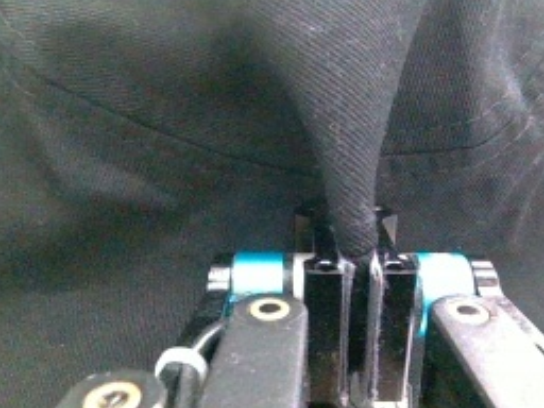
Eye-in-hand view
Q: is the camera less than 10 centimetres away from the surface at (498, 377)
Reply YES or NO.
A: YES.
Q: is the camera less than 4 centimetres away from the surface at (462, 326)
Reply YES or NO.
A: NO.
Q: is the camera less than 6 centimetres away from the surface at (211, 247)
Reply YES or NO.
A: NO.
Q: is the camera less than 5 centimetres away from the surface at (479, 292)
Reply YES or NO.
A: NO.
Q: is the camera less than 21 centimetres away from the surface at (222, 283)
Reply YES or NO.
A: YES.
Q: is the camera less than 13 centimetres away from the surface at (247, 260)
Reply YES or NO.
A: YES.
